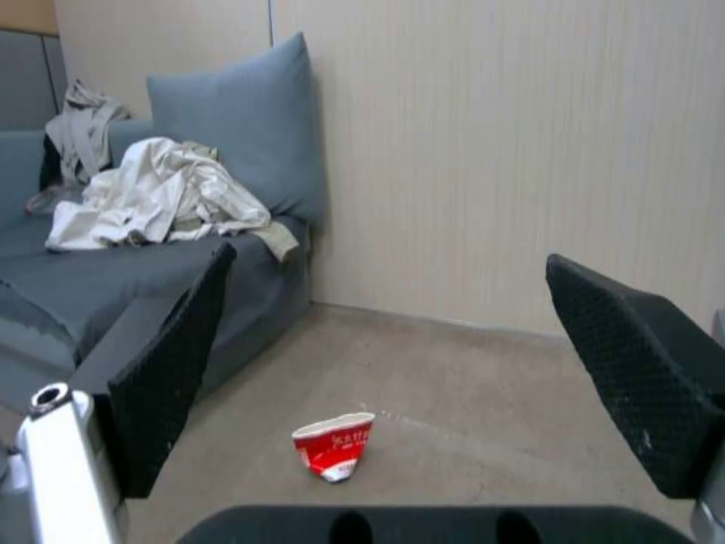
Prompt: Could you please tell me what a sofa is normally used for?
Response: A sofa is normally used for sitting or lounging on.

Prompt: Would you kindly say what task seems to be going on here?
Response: Picking up a crumpled paper cup, it seems.

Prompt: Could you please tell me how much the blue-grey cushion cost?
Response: Sorry, the photo can't show that.

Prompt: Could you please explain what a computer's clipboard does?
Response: It temporarily holds copied or cut data so that it can be pasted elsewhere.

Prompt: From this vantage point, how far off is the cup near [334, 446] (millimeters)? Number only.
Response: 699

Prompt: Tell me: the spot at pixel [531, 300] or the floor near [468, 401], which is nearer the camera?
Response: floor near [468, 401]

